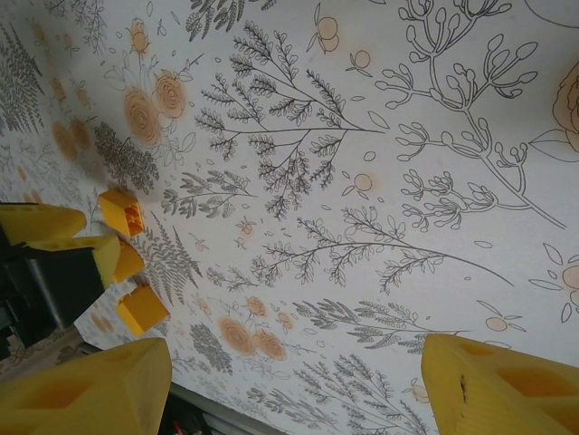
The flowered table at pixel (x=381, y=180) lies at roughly 165 mm from the camera.
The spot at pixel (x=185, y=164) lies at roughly 246 mm from the camera.
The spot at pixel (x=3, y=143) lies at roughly 453 mm from the camera.
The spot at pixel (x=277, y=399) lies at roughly 318 mm from the camera.
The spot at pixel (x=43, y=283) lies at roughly 217 mm from the camera.
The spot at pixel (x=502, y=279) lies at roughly 151 mm from the camera.
